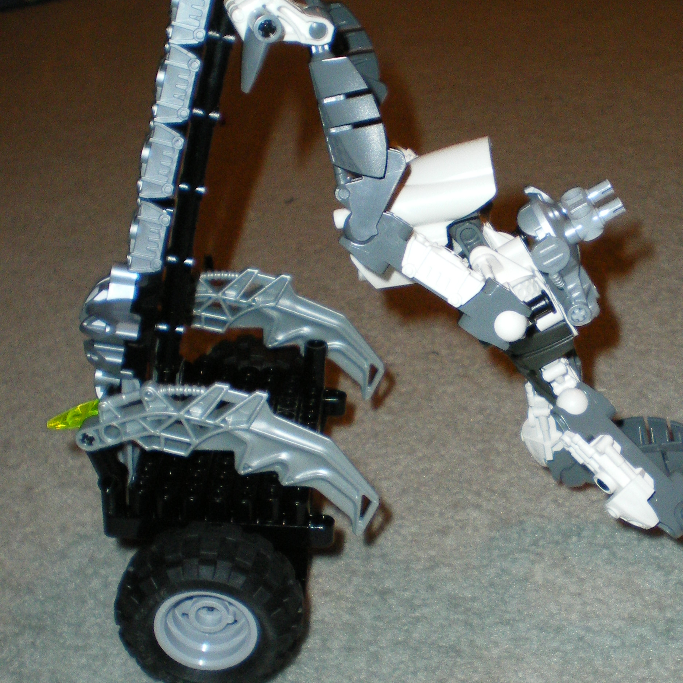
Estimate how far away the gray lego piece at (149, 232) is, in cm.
38.1
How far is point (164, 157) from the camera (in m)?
0.366
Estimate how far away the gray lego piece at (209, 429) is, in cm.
37.3
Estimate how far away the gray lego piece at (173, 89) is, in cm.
36.0
